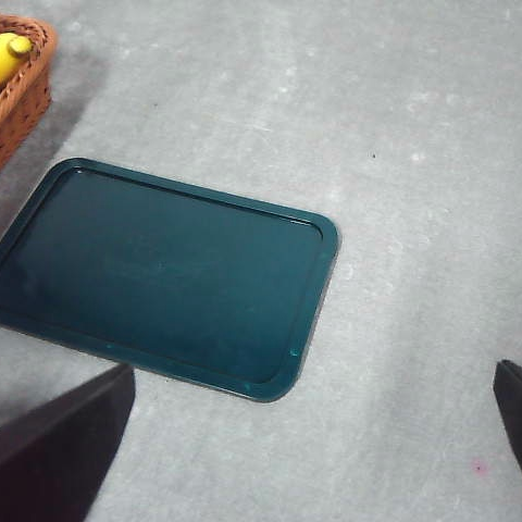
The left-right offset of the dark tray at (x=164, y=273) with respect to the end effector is 122 millimetres to the left.
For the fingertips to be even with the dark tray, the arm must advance 264 millimetres.
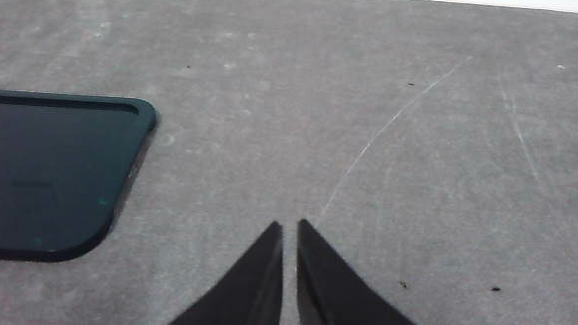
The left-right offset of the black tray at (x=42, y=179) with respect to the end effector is 160 millimetres to the left.
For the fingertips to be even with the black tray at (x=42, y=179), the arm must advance 157 millimetres.
